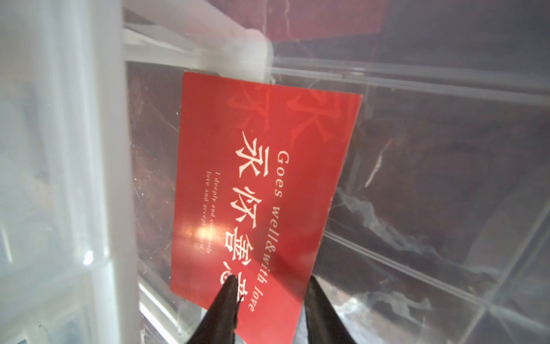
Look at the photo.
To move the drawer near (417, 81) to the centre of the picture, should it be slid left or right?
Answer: left
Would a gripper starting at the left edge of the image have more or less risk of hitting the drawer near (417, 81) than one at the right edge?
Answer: less
